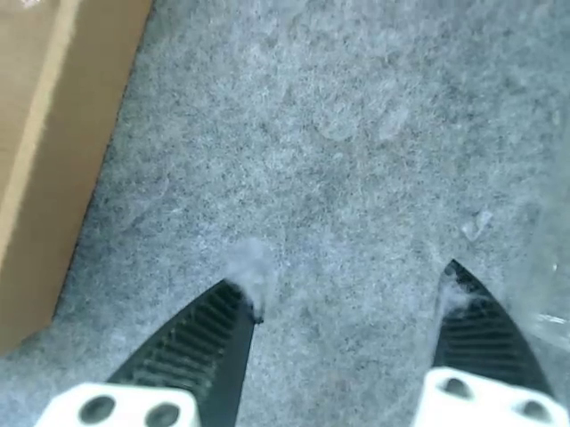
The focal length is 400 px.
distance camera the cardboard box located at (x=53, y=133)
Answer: ~11 centimetres
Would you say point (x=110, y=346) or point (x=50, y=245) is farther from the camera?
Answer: Point (x=110, y=346)
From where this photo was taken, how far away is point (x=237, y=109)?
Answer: ~14 centimetres
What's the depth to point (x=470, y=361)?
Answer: ~9 centimetres
